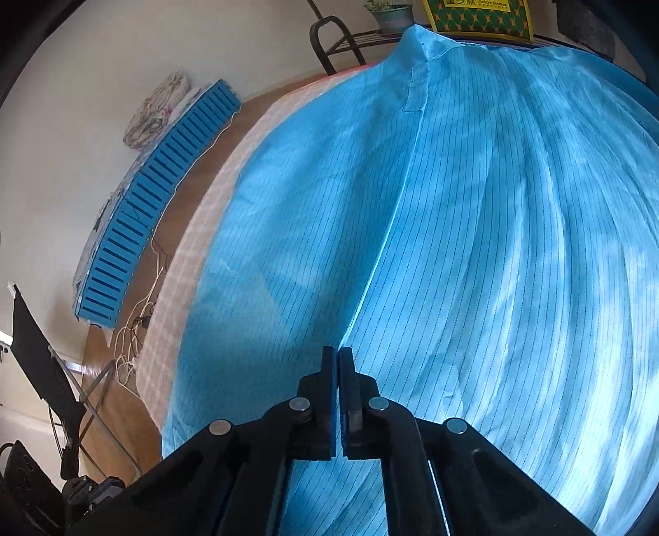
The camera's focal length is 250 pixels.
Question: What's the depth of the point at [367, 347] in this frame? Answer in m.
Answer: Roughly 0.128 m.

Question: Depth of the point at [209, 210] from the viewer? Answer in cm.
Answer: 33.7 cm or so.

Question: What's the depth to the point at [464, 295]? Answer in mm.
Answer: 115 mm or so.

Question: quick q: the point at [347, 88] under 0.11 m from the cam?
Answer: No.

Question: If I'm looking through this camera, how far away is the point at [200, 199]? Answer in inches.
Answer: Estimated at 41.2 in.

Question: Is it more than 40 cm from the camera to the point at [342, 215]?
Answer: No.

